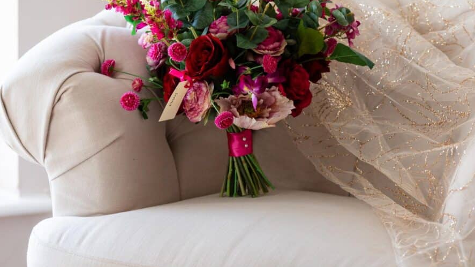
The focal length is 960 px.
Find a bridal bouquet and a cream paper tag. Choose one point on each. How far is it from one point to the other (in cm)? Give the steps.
Bridal bouquet: at (234, 40), depth ≈ 140.3 cm
Cream paper tag: at (174, 101), depth ≈ 138.9 cm
Offset in the image plane ≈ 12.4 cm
Depth offset = 140.3 - 138.9 = 1.4 cm
Straight-line distance = √(offset in the image plane² + depth offset²) = √(12.4² + 1.4²) = 12.5 cm
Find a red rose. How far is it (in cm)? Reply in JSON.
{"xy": [295, 85], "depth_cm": 139.7}
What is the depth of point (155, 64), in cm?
145.5
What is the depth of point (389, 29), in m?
1.532
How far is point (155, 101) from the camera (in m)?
1.480
